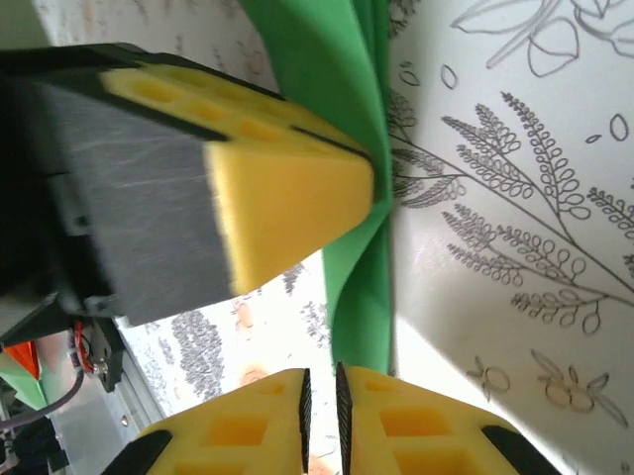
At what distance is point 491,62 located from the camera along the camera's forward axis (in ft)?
0.260

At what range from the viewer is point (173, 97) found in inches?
3.37

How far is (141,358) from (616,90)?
1.002 feet

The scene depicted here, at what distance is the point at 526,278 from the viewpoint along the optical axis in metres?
0.082

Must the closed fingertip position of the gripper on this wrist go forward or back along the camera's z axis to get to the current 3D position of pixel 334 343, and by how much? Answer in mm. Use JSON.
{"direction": "forward", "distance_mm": 25}

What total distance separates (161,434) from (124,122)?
5.5 centimetres

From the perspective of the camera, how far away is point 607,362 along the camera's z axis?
0.244ft

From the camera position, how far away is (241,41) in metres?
0.135

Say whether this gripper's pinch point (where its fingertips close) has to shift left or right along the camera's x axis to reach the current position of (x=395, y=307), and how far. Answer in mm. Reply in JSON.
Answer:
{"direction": "right", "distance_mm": 20}

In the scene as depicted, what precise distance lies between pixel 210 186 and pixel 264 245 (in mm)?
17

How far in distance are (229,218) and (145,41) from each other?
0.159 metres

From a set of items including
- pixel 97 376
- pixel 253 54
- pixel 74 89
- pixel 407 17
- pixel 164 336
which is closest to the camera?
pixel 74 89

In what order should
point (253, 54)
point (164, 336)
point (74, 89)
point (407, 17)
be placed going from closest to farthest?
point (74, 89) → point (407, 17) → point (253, 54) → point (164, 336)

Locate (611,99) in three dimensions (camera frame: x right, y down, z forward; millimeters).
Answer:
(51, -24, 67)

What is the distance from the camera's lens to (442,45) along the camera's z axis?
8.6 cm

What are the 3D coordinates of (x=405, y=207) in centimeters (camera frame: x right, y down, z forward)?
(2.2, -0.8, 10.1)

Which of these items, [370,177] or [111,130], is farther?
[370,177]

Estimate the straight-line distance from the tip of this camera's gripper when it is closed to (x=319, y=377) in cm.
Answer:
4.8

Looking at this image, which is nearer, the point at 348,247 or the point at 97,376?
the point at 348,247

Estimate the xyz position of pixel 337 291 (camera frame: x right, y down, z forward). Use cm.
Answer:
(0.5, 1.6, 11.3)

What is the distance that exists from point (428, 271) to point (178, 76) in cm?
8.2

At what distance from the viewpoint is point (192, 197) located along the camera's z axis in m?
0.075

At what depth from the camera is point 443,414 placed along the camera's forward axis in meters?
0.067

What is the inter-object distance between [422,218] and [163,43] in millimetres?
149

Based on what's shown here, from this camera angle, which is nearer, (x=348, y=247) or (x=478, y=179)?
(x=478, y=179)

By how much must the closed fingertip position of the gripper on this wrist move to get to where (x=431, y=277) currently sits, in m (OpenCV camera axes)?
(0.027, -0.025, 0.006)

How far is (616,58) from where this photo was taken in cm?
6.5
